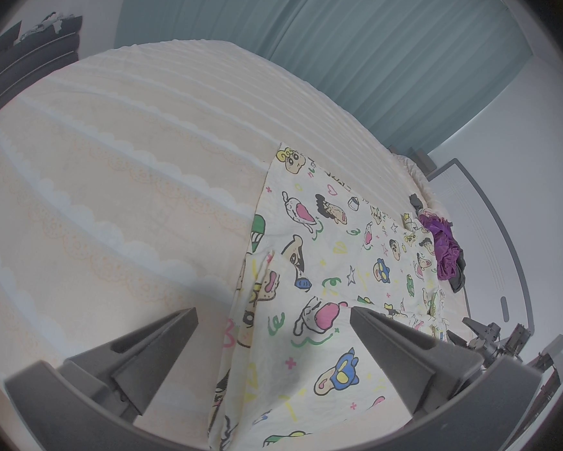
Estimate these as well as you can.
Find the distance between the point at [279, 203] and the camera.

18.0 cm

Find the distance between the point at [180, 257] and the camera.

10.5 cm

Find the distance between the point at [357, 101] and the camera.

111.8 cm

